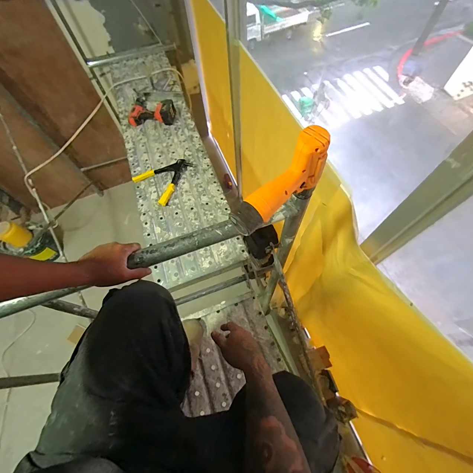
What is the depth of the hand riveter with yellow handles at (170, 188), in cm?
111.4
